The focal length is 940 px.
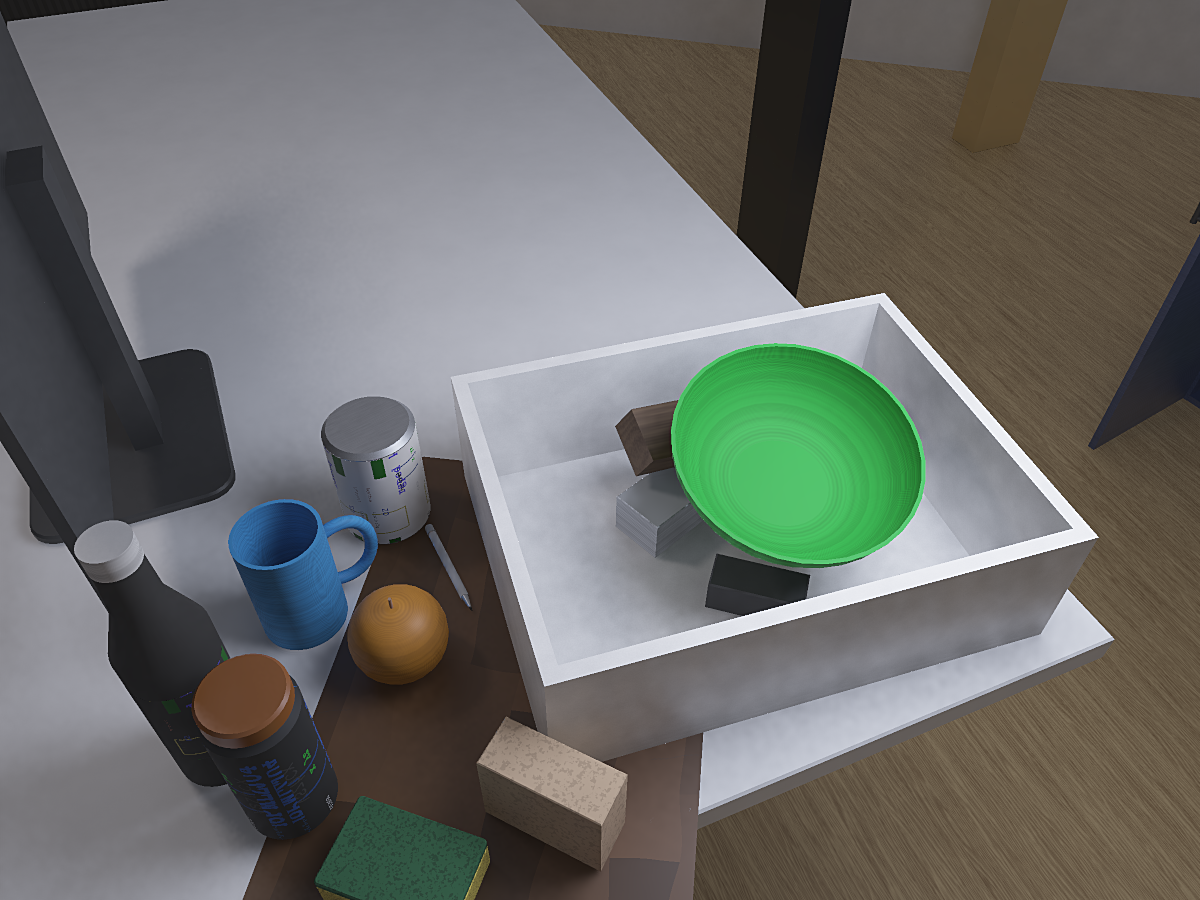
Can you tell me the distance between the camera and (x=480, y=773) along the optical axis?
0.598 metres

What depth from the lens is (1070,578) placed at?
690mm

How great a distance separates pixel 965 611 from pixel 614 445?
0.340m

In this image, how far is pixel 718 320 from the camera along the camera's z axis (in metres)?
1.026

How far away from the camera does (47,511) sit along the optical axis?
57.2 cm

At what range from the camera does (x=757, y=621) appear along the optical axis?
1.993 feet

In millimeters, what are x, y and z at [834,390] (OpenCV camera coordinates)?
(189, -48, 761)

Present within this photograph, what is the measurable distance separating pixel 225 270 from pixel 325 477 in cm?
37.3

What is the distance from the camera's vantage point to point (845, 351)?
880 mm

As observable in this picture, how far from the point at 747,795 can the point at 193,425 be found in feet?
1.975

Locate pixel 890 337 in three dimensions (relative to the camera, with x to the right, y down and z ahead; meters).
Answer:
(0.260, -0.101, 0.843)

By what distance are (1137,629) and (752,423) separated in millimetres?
1200

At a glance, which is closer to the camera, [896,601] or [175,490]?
[896,601]

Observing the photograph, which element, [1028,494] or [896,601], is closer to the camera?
[896,601]

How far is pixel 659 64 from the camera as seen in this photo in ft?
10.497

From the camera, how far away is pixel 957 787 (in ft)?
4.622

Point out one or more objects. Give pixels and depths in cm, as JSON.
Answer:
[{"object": "bowl", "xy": [797, 455], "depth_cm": 76.0}, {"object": "mug", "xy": [302, 584], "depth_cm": 68.1}]
